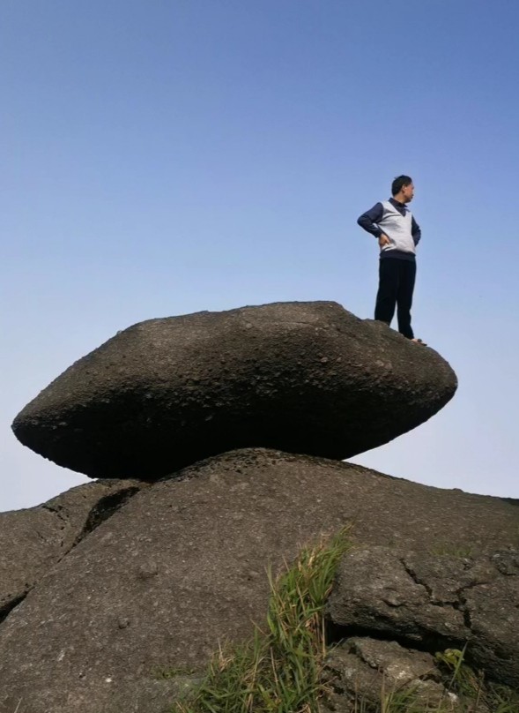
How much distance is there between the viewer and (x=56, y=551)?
23.1ft

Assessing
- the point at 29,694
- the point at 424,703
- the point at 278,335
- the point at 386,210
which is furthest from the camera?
the point at 386,210

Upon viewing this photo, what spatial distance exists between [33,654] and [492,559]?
303 cm

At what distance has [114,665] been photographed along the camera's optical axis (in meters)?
5.62

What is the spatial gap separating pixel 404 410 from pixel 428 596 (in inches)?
105

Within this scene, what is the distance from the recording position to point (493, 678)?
4.73 metres

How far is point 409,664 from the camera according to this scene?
4.76 meters

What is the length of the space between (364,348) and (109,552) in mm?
2491

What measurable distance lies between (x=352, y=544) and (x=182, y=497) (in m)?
1.50

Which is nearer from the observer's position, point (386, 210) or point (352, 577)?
point (352, 577)

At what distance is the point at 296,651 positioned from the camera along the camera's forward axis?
16.2 ft

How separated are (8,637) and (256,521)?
1.88 meters

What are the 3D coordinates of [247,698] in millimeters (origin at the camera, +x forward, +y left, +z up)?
(4848, 67, -1859)

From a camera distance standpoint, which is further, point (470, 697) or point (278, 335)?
point (278, 335)

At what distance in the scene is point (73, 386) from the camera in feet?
23.6

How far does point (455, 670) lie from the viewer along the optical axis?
4719mm

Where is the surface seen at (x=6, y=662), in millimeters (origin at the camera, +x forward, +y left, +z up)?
(5895, 1674, -2021)

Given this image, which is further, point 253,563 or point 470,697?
point 253,563

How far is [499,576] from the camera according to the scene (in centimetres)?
505

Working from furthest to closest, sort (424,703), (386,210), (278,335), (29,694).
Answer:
(386,210) > (278,335) > (29,694) > (424,703)

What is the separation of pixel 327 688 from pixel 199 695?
2.40 ft

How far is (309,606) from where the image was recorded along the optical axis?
525 centimetres

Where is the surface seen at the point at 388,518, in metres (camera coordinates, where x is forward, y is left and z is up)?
(6.45, -0.93, -1.17)
